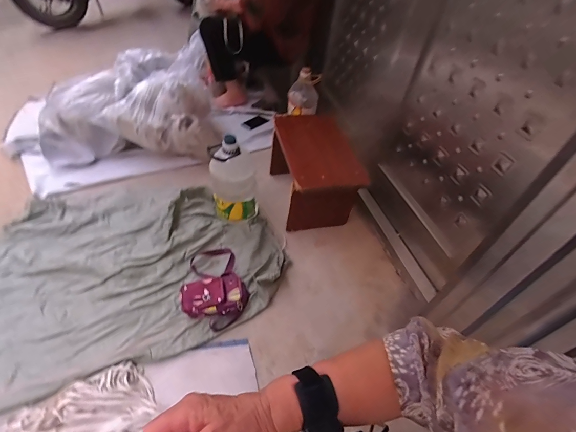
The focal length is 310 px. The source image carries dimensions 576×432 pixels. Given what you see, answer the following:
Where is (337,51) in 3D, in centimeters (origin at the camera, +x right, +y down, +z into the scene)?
(24.7, -82.1, 157.5)

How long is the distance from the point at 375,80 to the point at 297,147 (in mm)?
537

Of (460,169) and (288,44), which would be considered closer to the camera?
(460,169)

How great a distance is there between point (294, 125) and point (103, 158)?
0.920m

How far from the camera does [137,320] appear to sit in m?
0.889

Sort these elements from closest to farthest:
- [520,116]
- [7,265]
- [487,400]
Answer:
[487,400] < [520,116] < [7,265]

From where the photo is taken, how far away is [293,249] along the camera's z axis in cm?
115.0

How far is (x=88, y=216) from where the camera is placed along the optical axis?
1.149 m

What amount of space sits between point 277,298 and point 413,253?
527mm

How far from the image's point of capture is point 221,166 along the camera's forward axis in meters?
1.018

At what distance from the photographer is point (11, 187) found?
48.86 inches

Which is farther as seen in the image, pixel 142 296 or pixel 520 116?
pixel 142 296

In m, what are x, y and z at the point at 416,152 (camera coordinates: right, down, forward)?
(0.448, -0.220, 1.101)

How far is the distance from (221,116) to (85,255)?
1159mm

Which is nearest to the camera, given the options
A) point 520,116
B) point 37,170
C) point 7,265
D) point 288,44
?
point 520,116

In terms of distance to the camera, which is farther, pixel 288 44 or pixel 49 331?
pixel 288 44

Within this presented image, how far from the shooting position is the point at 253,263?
1.067 meters

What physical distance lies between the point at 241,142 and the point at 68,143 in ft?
2.703

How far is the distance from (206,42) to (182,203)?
1.025m

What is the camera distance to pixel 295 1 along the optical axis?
4.946 ft

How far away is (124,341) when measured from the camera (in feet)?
2.748

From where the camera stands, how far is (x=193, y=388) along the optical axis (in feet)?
2.580

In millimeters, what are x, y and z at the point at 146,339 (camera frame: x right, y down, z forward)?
(-391, 343, 843)
